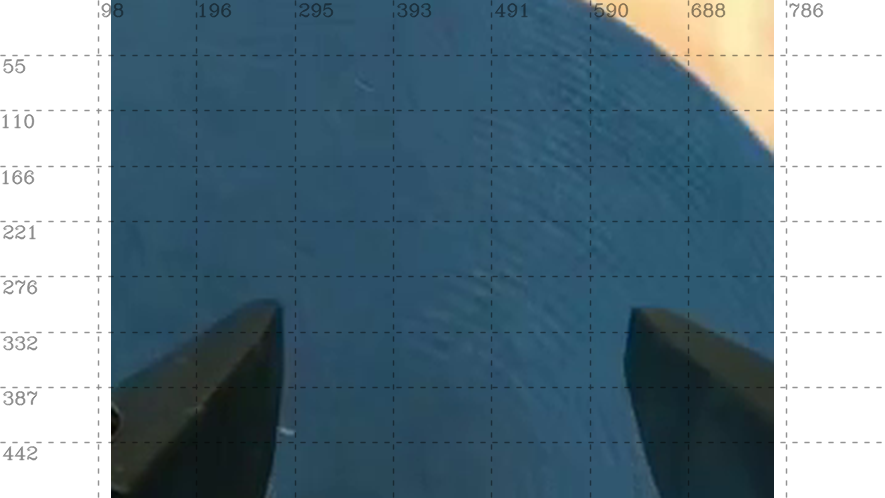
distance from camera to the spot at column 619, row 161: 0.27 metres
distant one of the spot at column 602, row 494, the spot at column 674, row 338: the spot at column 602, row 494
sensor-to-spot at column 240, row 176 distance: 0.23 metres
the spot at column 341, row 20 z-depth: 0.25 metres
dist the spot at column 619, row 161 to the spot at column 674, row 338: 0.18 metres
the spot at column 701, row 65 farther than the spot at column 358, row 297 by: 0.06 metres
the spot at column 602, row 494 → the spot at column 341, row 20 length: 0.16 metres
